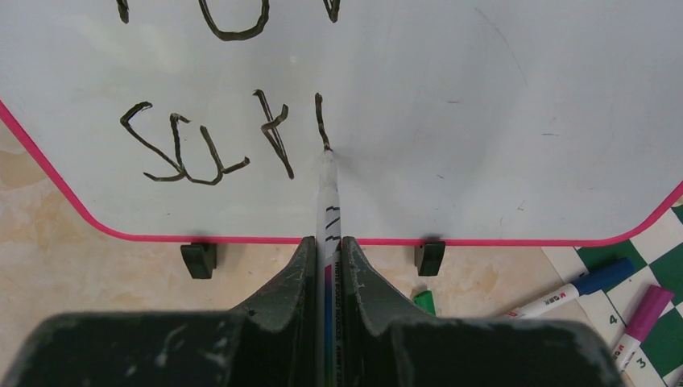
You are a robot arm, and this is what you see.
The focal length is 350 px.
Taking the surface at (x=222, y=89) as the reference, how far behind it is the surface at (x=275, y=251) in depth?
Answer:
9.8 cm.
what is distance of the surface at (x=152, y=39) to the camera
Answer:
13.7 cm.
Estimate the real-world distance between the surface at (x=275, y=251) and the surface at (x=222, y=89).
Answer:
13.1 cm.
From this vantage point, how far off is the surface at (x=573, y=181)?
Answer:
18.7 cm.
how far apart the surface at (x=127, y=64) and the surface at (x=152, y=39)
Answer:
1.8 cm.
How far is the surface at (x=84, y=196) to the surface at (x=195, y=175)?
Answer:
7.3 cm.
